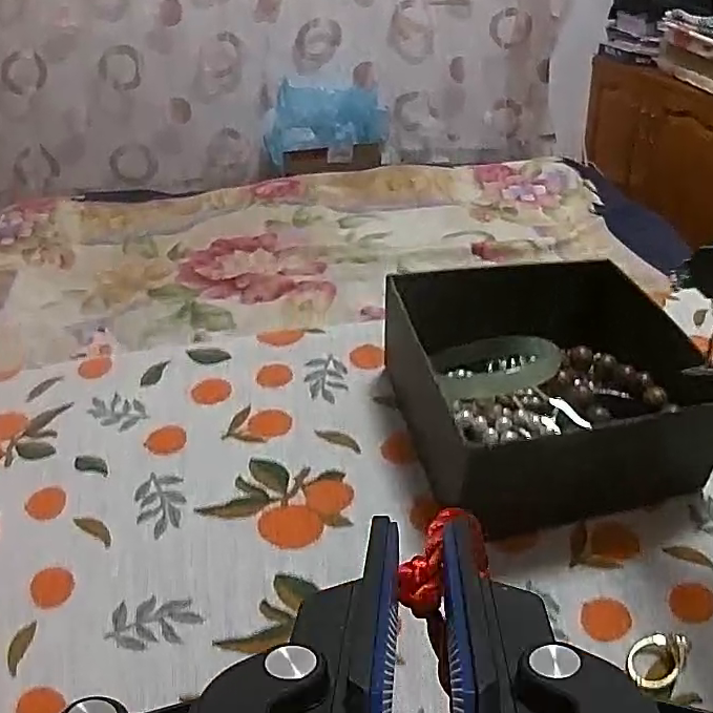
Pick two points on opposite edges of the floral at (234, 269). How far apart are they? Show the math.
Actual span ≈ 26.3 cm
Endpoints: (177, 273), (326, 263)
Span in pixels = √((326 - 177)² + (273 - 263)²) = 149 px
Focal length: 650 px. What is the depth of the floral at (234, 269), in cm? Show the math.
Depth = focal length · actual span / span in pixels = 650 · 26.3 / 149 = 114.7 cm
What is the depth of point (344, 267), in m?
1.086
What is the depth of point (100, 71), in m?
1.657
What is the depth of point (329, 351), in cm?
36.0
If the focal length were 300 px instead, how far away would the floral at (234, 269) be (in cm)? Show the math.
Depth = focal length · actual span / span in pixels = 300 · 26.3 / 149 = 53.0 cm
